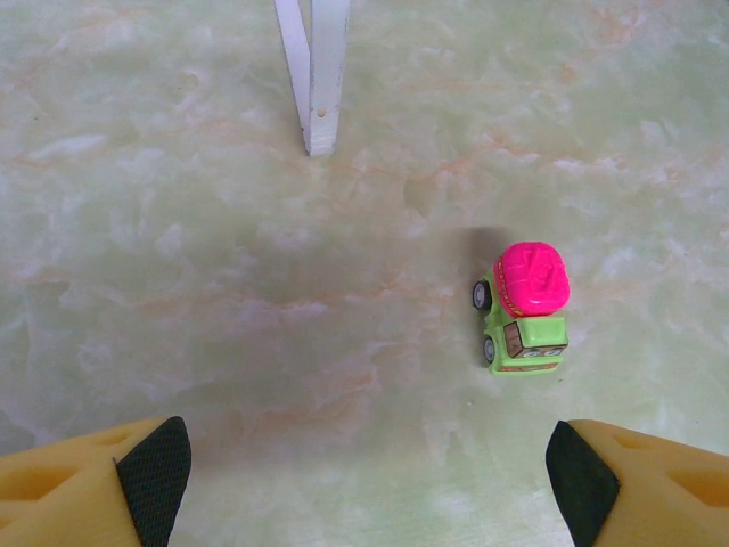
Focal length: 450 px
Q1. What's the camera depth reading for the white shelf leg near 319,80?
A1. About 6.1 in

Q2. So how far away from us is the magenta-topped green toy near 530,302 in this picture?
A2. About 6.6 in

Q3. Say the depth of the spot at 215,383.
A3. About 6.9 in

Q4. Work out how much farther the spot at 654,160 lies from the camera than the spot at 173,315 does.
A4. About 2.3 in

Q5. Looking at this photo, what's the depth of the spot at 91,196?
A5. About 7.4 in

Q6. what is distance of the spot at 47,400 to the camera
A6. About 6.5 in

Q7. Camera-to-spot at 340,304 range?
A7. About 7.5 in

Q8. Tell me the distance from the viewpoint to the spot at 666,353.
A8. About 8.2 in

